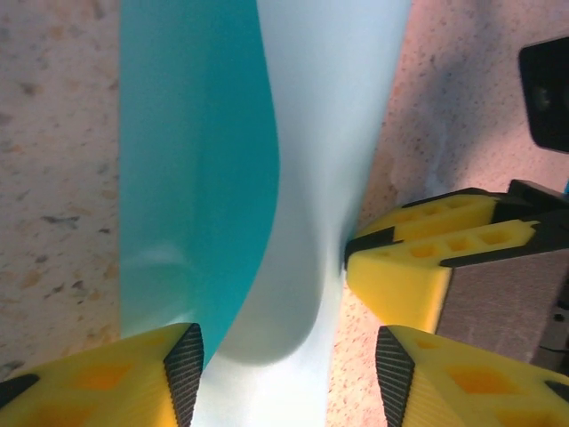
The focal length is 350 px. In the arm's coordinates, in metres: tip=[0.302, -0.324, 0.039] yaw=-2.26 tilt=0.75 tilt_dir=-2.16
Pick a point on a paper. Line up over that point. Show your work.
Paper: pixel (321, 133)
Where the gripper would land: (229, 292)
Offset right in the picture ≈ 0.039 m
Offset up in the picture ≈ 0.047 m
Picture right, in the arm's axes = (cos(yaw), sin(yaw)) = (cos(-2.26), sin(-2.26)) = (-0.636, -0.772)
Picture up, in the arm's axes = (-sin(yaw), cos(yaw)) = (0.772, -0.636)
Move = offset right × picture right + offset up × picture up = 0.039 × (-0.636, -0.772) + 0.047 × (0.772, -0.636) = (0.011, -0.060) m
New position = tip + move = (0.302, -0.324) + (0.011, -0.060) = (0.313, -0.384) m
Length of the move = √(0.011² + (-0.060)²) = 0.061 m
Already lined up (within 0.02 m)? 0.061 ≥ 0.02, so no
